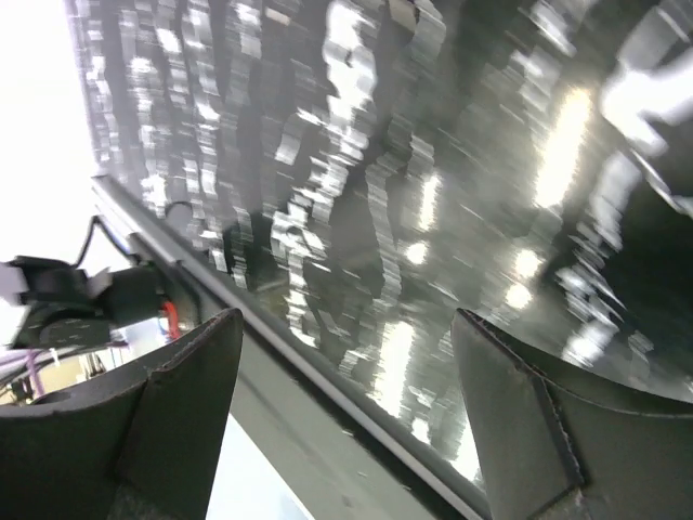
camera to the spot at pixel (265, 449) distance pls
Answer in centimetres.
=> 38.7cm
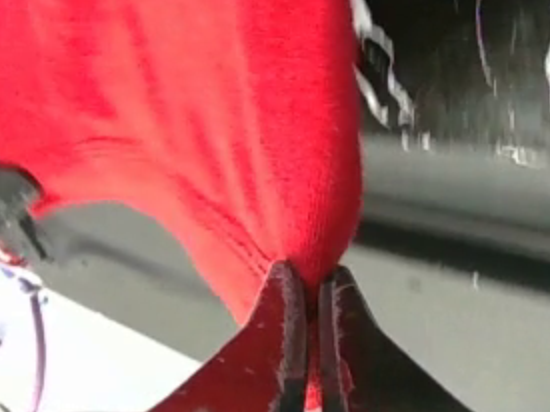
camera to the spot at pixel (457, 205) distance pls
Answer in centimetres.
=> 20.4cm
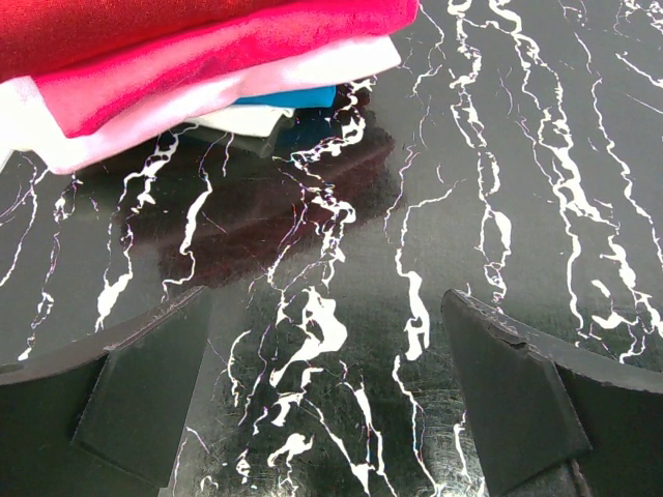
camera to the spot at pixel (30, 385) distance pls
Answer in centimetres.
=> 5.8cm
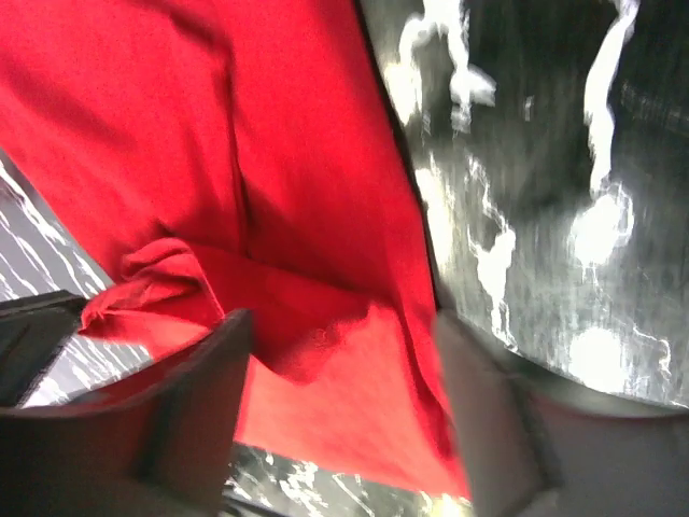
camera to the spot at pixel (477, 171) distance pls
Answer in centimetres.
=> 14.6cm
